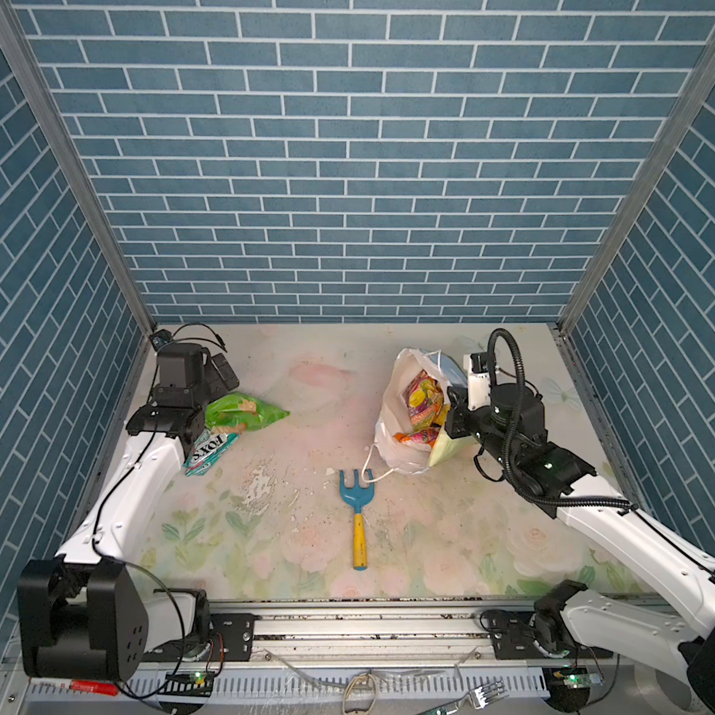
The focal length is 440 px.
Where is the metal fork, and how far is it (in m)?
(486, 693), 0.692 m
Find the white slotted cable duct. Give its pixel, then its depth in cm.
(285, 683), 71.4 cm
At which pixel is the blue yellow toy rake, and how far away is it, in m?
(358, 496), 0.903 m
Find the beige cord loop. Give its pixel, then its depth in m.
(368, 675), 0.705 m
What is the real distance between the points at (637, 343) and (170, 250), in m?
1.13
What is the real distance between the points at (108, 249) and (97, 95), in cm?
34.3
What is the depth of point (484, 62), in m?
0.79
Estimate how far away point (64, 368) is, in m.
0.91
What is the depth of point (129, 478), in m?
0.50
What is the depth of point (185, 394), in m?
0.63
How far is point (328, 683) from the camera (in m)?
0.71
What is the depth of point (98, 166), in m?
0.94
